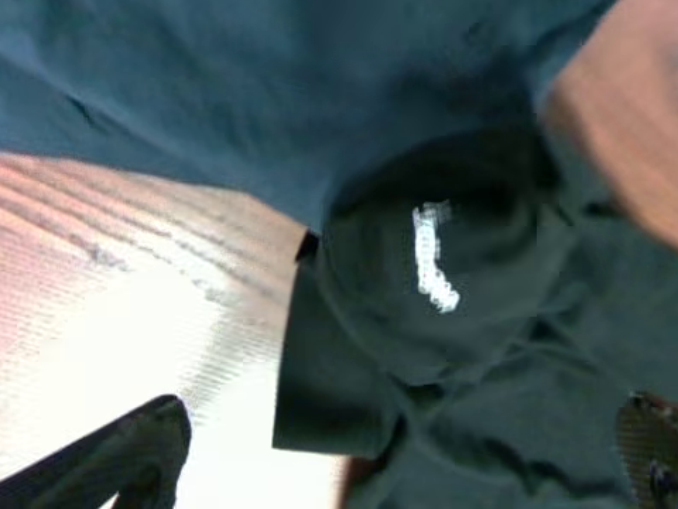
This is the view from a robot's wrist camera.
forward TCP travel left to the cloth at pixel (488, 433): 17.4 centimeters
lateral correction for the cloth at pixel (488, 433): Right
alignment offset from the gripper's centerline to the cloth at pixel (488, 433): Right 6.2 centimeters and down 19.3 centimeters
